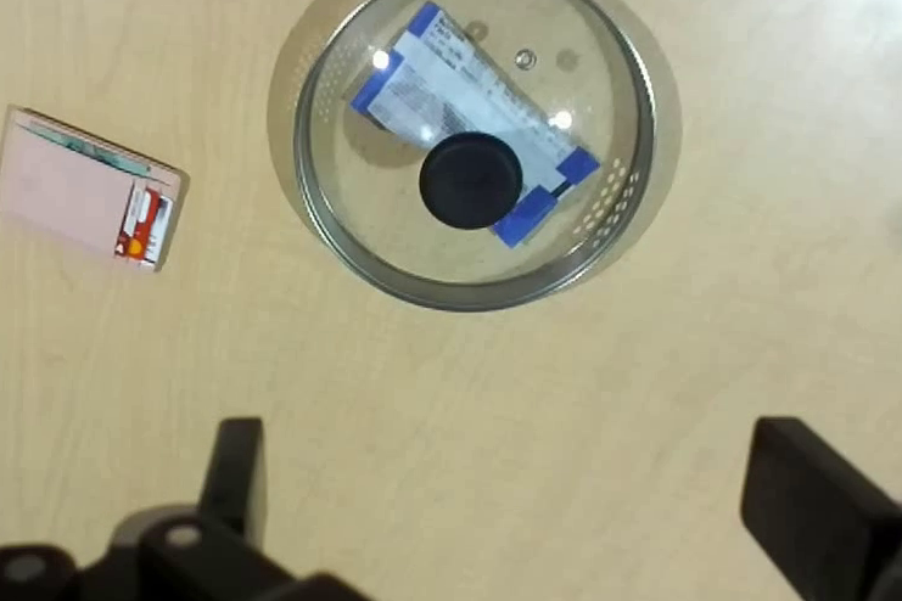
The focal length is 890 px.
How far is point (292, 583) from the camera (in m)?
0.099
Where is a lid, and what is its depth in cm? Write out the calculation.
Pixel: (476, 121)
Edges: (295, 135), (653, 135)
Apparent size = 653 - 295 = 358 px
Real size ≈ 21.2 cm
Depth = focal length * real size / apparent size = 890 * 21.2 / 358 = 52.7 cm
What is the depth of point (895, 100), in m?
0.499
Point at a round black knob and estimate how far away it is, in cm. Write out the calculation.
Pixel: (470, 172)
Edges: (419, 181), (521, 181)
Apparent size = 521 - 419 = 102 px
Real size ≈ 5.3 cm
Depth = focal length * real size / apparent size = 890 * 5.3 / 102 = 46.2 cm
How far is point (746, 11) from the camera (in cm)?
48.6
